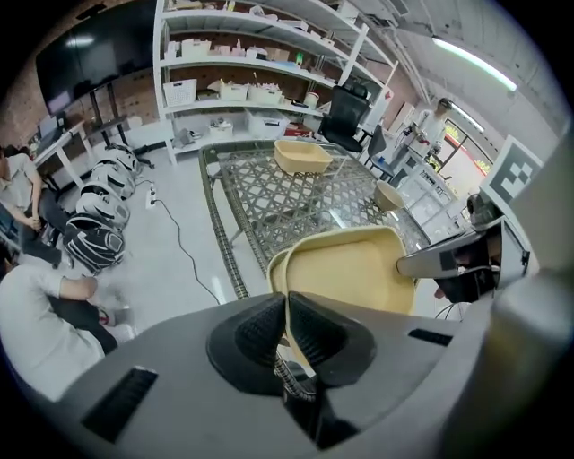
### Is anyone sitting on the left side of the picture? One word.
Yes

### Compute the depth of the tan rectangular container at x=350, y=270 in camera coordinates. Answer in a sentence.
From the lens, the tan rectangular container at x=350, y=270 is about 14.9 cm away.

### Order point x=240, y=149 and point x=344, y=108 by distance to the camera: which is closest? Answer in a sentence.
In this photo, of point x=240, y=149 and point x=344, y=108, the one closer to the camera is point x=240, y=149.

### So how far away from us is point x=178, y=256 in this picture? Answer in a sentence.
Point x=178, y=256 is at a depth of 72.8 cm.

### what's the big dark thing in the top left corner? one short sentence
It's a large flat-screen TV or display.

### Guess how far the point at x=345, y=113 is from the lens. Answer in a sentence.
The camera sees the point at x=345, y=113 at a depth of 131.2 cm.

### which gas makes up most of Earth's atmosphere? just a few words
Nitrogen, about 78%

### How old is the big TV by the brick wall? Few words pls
Can't tell from the photo

